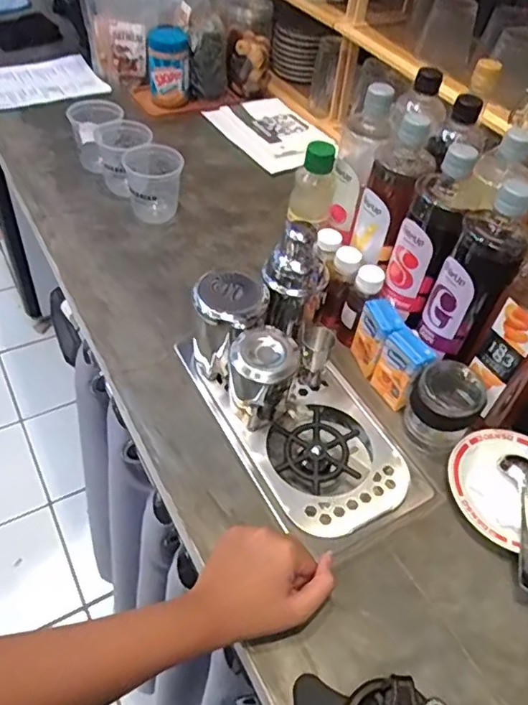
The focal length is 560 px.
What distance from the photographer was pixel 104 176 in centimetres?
89.0

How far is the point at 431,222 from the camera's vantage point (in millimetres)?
603

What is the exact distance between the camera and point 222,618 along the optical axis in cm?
45.9

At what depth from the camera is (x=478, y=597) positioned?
0.531 m

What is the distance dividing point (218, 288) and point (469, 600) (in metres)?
0.408

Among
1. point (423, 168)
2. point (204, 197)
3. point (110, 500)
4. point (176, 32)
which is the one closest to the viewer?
point (423, 168)

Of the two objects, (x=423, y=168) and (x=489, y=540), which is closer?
(x=489, y=540)

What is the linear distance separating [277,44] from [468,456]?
2.867ft

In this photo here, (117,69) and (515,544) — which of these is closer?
(515,544)

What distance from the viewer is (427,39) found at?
88.8cm

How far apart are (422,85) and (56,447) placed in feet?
4.810

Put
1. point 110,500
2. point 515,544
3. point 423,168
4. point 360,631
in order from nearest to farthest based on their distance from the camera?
point 360,631 → point 515,544 → point 423,168 → point 110,500

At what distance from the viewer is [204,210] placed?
2.923ft

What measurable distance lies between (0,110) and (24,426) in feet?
3.372

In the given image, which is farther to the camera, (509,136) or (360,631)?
(509,136)

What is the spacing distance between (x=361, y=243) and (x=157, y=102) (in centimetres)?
61.1

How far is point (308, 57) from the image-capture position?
1.056 m

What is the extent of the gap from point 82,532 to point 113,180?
3.484ft

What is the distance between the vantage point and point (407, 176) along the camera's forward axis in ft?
2.054

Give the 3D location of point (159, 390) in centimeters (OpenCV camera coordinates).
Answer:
(-11.9, 4.4, 64.4)

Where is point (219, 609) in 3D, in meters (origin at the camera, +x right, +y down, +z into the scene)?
(-0.036, 0.210, 0.461)

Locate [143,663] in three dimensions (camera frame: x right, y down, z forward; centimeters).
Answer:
(-9.2, 23.7, 42.9)

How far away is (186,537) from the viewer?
565mm
